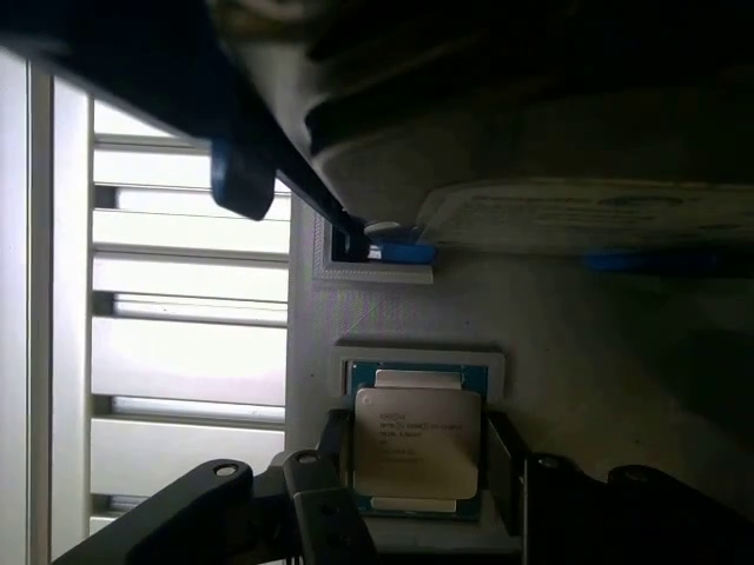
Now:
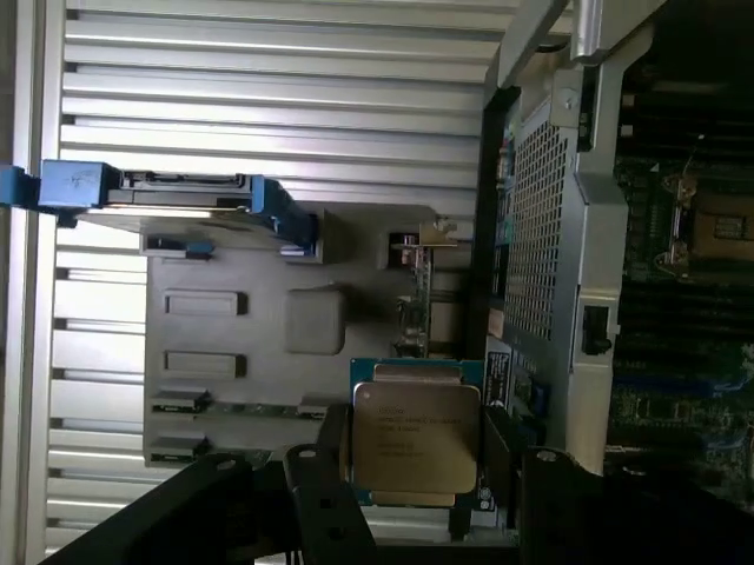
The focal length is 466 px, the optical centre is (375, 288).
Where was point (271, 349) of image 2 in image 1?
hidden
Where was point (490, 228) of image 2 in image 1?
out of view
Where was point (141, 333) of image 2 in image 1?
[272, 426]
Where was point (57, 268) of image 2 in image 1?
[93, 293]
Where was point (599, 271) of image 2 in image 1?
out of view
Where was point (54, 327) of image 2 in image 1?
[92, 411]
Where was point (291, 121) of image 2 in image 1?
out of view
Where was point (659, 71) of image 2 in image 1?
out of view
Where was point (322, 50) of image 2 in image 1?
out of view
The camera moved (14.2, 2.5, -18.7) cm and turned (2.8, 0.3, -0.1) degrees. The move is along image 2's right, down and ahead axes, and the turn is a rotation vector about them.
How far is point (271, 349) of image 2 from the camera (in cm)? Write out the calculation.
Match in image 1: hidden, so can't triangulate
Depth ≈ 34.9 cm
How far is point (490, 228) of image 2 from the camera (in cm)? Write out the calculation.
Match in image 1: out of view, so can't triangulate
Depth ≈ 33.0 cm
